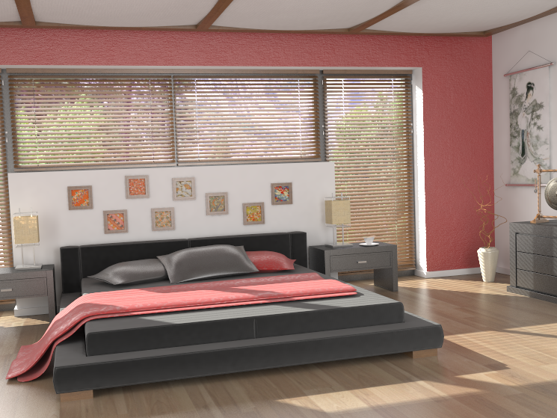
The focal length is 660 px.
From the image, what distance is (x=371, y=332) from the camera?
12.4 ft

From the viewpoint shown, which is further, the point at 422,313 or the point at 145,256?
the point at 145,256

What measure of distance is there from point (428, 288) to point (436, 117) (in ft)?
5.72

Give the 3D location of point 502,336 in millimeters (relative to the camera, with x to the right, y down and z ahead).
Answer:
(1445, 823, 4324)

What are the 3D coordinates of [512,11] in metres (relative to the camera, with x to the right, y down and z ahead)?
(1.89, -1.60, 5.46)

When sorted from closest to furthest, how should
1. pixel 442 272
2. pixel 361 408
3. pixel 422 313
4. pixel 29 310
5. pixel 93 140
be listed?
pixel 361 408, pixel 422 313, pixel 29 310, pixel 93 140, pixel 442 272

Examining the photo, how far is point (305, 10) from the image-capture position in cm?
503

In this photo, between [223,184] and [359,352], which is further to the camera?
[223,184]

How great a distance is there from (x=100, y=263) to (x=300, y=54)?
265 cm

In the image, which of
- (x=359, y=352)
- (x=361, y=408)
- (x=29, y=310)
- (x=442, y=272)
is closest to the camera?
(x=361, y=408)

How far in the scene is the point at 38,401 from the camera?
3301 mm

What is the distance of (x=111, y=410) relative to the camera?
10.3 feet

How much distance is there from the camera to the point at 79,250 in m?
5.47

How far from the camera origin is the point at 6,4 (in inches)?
181

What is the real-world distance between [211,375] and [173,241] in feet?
7.15

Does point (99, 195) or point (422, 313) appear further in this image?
point (99, 195)

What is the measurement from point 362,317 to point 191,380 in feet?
3.49

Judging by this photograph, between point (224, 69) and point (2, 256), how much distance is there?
8.56 feet

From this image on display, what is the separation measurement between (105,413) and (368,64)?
4.43 m

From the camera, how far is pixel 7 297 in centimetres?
505

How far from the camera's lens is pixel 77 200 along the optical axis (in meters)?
5.60

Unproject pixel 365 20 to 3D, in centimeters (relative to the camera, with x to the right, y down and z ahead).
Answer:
(74, -159, 567)

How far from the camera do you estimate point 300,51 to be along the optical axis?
6.25 metres
